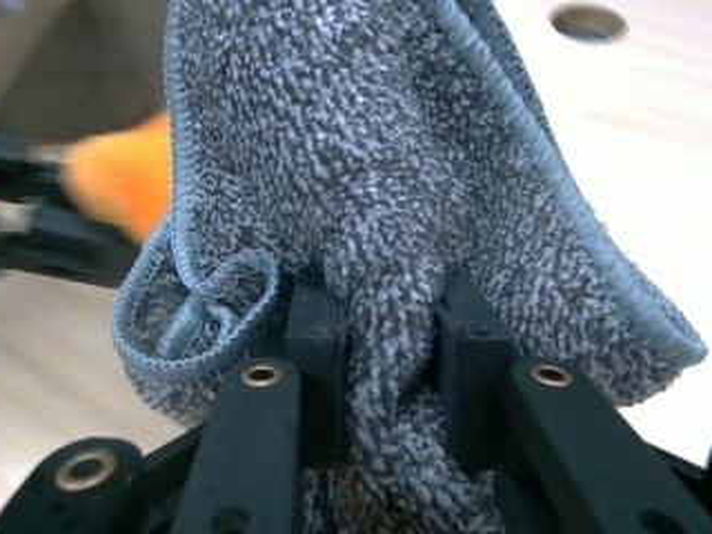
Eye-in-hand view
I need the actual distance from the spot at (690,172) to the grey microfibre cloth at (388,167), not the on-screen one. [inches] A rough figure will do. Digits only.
10
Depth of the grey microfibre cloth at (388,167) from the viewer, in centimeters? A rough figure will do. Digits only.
8
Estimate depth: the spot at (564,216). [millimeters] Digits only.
94
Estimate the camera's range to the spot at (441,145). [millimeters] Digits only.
99
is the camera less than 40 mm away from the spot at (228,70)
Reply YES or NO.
NO
